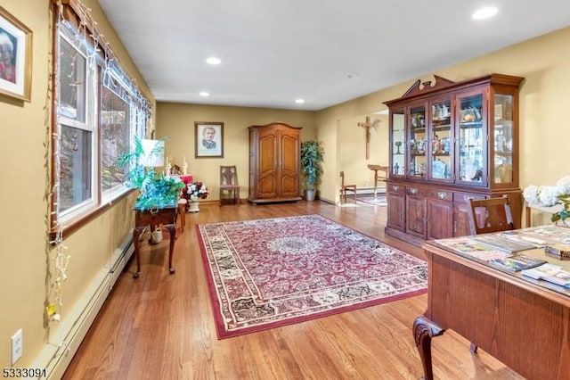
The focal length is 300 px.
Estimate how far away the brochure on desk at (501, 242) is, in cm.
145.8
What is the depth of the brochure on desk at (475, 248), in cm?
139.0
